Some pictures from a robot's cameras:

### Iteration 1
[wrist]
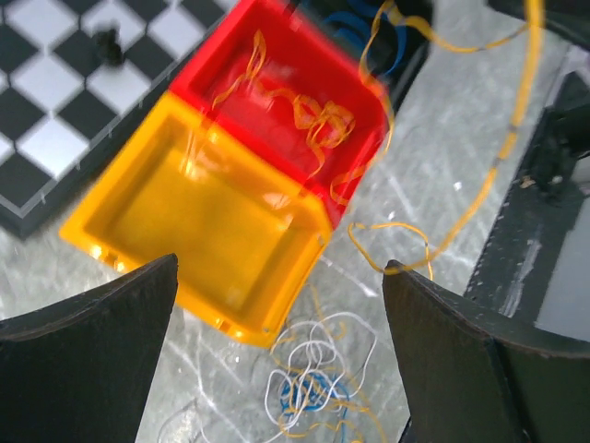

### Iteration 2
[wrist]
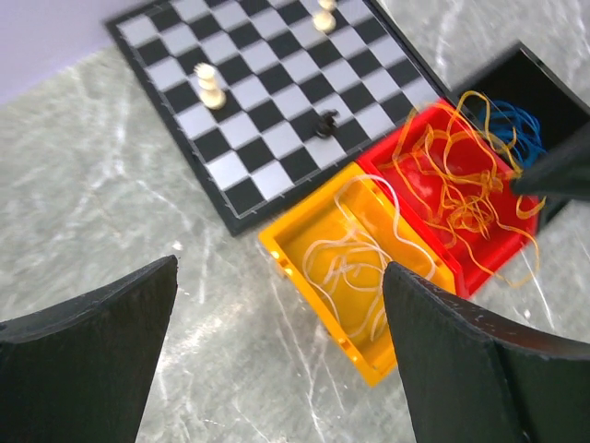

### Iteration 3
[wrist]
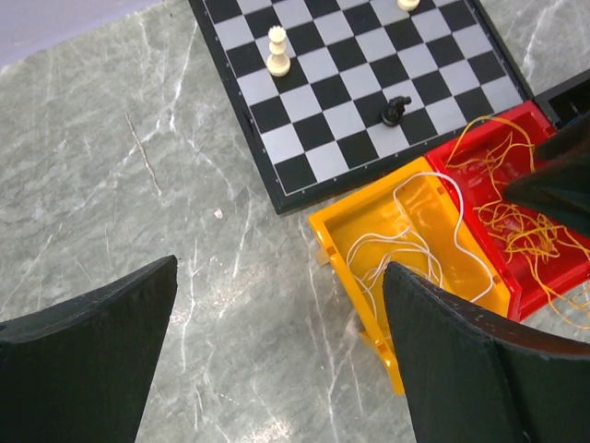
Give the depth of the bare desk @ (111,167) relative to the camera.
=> Approx. 0.391 metres.
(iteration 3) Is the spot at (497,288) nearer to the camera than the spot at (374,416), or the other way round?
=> The spot at (497,288).
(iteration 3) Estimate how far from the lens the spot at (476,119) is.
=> Approx. 0.391 metres.
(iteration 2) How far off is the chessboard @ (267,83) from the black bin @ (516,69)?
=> Approx. 0.288 metres.
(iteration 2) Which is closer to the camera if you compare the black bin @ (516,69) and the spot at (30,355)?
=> The spot at (30,355).
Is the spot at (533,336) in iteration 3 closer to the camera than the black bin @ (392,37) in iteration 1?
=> Yes.
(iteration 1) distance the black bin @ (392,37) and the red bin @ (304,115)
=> Approx. 0.144 metres.
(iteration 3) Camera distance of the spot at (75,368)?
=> Approx. 0.081 metres.
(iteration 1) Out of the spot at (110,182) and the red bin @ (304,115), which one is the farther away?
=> The red bin @ (304,115).
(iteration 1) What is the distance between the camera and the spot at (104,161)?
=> Approx. 0.289 metres.
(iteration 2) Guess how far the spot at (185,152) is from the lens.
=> Approx. 0.402 metres.
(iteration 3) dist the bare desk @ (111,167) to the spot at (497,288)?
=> Approx. 0.399 metres.
